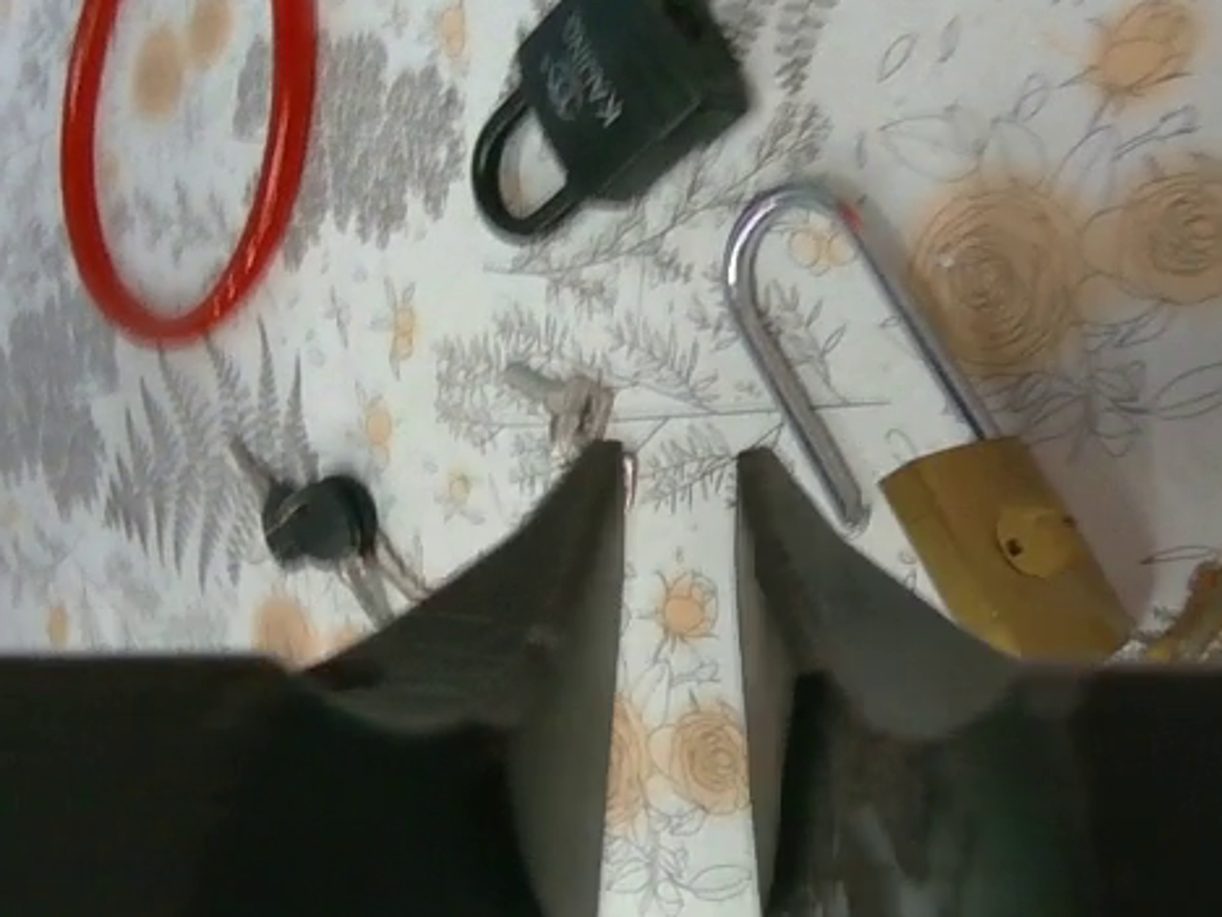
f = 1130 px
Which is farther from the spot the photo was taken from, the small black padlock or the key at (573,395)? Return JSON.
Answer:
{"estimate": "key"}
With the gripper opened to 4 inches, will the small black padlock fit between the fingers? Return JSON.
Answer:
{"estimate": true}
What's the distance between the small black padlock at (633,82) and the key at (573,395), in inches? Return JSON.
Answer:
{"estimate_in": 3.7}
